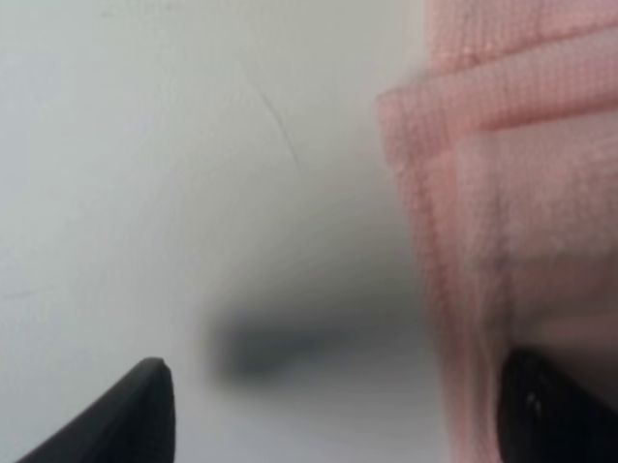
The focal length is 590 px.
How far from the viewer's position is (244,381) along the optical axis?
123 millimetres

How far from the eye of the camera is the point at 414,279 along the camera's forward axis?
108 millimetres

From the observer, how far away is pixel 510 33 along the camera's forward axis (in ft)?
0.30

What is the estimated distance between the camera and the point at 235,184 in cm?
10.3

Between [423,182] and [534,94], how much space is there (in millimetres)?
22

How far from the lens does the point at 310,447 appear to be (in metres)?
0.13

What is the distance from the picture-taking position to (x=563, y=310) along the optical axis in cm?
10.6

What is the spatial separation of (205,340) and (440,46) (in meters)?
0.07

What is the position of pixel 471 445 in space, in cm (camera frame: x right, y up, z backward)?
(3.3, -4.3, -12.1)

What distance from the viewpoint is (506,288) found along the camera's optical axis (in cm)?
10.5

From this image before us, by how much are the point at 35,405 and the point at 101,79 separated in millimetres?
77

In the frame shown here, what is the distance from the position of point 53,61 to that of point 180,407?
0.239 ft

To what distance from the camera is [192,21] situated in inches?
3.67

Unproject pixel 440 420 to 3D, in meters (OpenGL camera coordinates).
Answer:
(0.027, -0.038, -0.121)

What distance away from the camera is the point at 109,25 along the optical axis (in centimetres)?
9.5

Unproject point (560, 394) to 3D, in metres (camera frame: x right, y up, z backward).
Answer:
(0.038, -0.025, -0.091)
